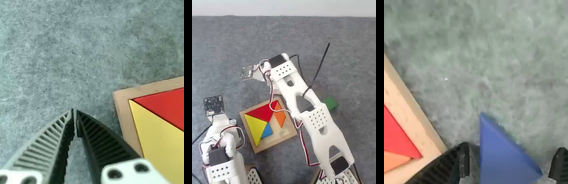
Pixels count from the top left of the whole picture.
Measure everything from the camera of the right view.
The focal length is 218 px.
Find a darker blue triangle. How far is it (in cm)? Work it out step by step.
Location: (503, 166)
Edges: (479, 165), (539, 166)
Span in the image = sqrt((539 - 479)**2 + (166 - 165)**2) = 60 px
Real span ~ 3.5 cm
Depth = focal length * real span / span in the image = 218 * 3.5 / 60 = 12.7 cm
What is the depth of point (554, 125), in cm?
12.1
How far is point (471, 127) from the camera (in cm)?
12.1
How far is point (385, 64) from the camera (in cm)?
10.2
